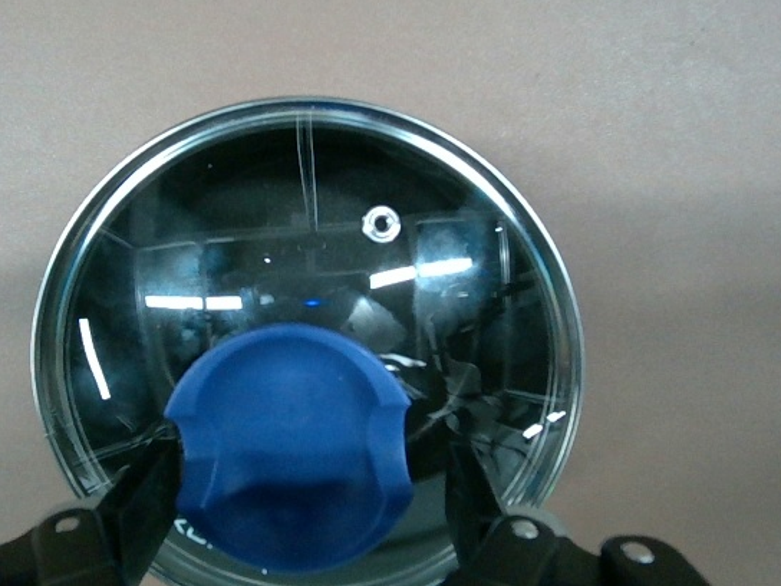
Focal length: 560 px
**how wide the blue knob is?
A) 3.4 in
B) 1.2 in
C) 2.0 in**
C) 2.0 in

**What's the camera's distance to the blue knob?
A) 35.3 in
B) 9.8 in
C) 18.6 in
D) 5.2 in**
D) 5.2 in

